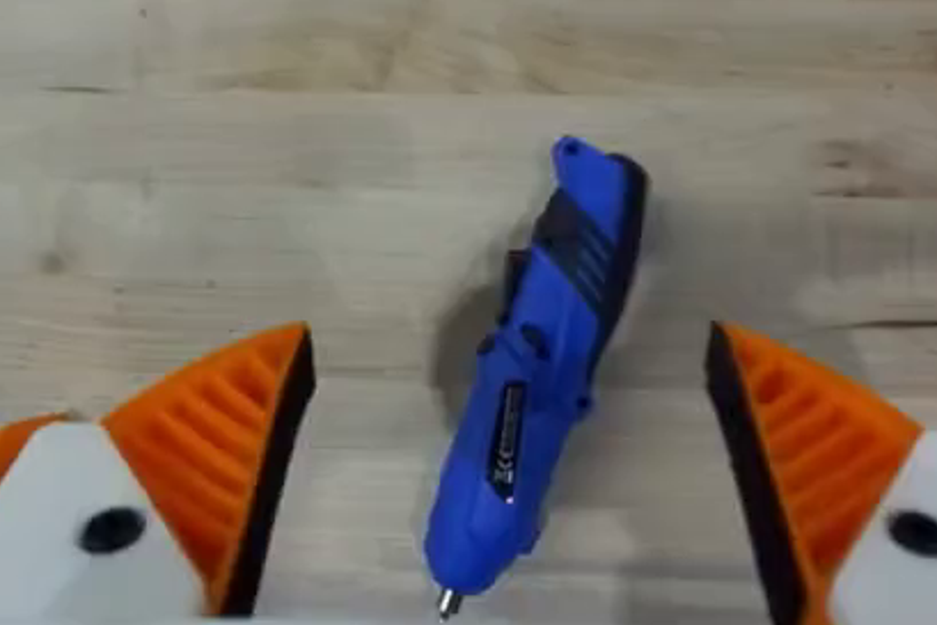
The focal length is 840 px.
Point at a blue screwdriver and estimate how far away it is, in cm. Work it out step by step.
Location: (541, 381)
Edges: (477, 365), (588, 404)
Size in pixels = √((588 − 477)² + (404 − 365)²) = 118 px
Actual size ≈ 5.2 cm
Depth = focal length × actual size ÷ size in pixels = 840 × 5.2 ÷ 118 = 37.0 cm
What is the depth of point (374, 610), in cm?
40.2
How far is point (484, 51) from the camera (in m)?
0.397
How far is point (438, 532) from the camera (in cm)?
36.1
